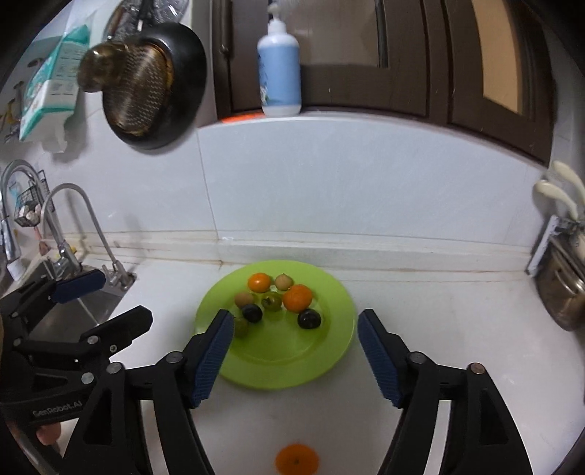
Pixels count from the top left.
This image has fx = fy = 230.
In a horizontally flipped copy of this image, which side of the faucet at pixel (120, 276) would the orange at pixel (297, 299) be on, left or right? left
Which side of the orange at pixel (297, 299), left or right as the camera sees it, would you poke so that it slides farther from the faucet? left
